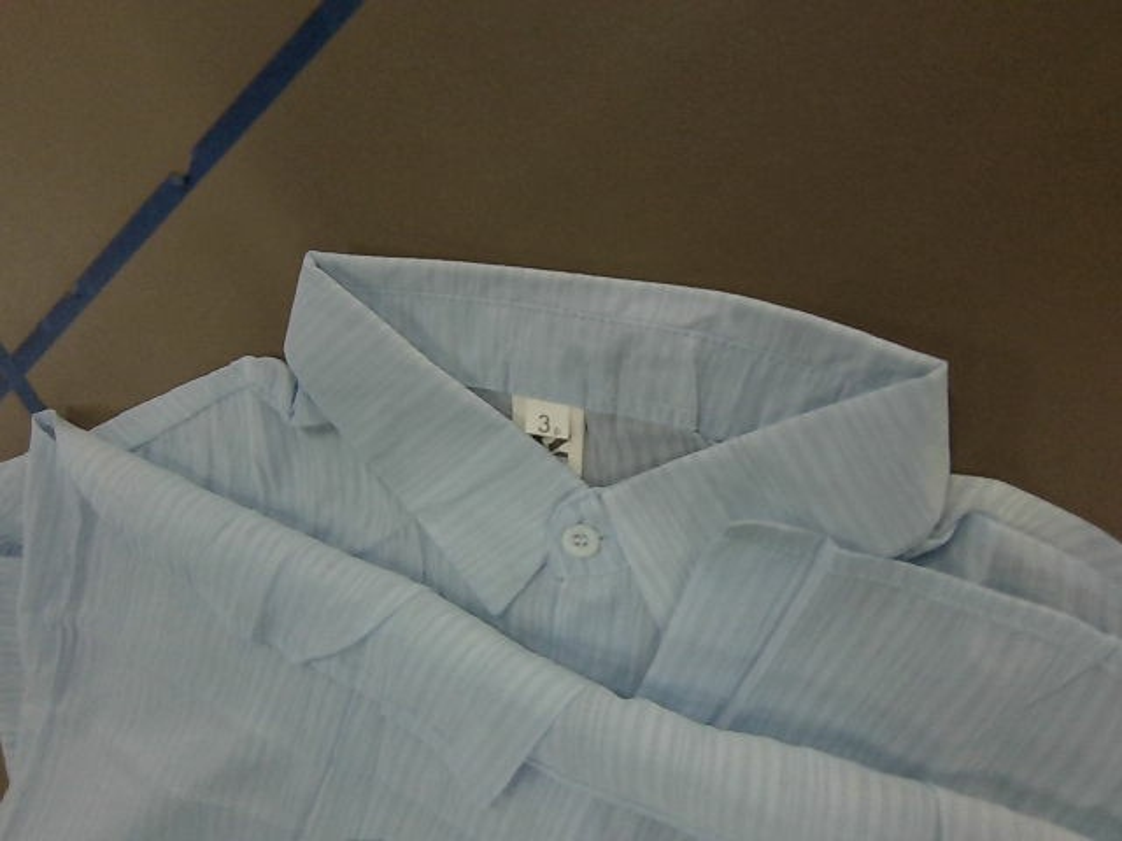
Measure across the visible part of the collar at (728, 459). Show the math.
Real size ≈ 18.9 cm
Endpoints: (333, 424), (946, 479)
Size in the image = √((946 - 333)² + (479 - 424)²) = 615 px
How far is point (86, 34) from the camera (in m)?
0.284
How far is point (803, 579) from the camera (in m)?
0.231
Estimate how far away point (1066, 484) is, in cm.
21.9
